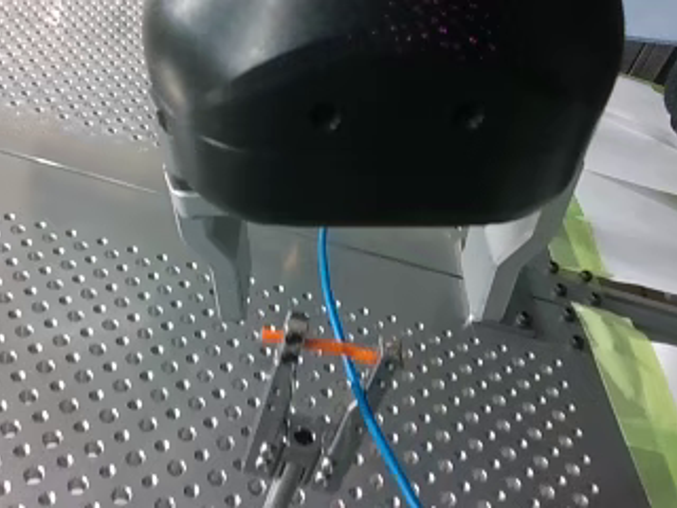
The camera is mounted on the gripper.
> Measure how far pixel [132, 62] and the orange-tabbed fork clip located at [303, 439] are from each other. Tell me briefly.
Measured in 3D, the distance from pixel [132, 62] to the orange-tabbed fork clip located at [303, 439] is 0.535m.
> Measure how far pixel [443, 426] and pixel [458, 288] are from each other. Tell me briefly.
Measured in 3D, the distance from pixel [443, 426] to pixel [458, 288] is 0.138m.
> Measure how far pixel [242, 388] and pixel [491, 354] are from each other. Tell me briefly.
Measured in 3D, the distance from pixel [242, 388] to pixel [491, 354] is 0.179m.
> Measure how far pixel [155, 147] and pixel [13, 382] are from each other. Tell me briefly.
Measured in 3D, the distance from pixel [155, 147] to pixel [13, 382] is 0.258m.
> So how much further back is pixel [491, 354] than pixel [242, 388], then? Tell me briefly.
The additional distance from the camera to pixel [491, 354], beyond pixel [242, 388], is 0.083m.
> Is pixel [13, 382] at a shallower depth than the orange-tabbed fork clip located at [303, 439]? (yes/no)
No.
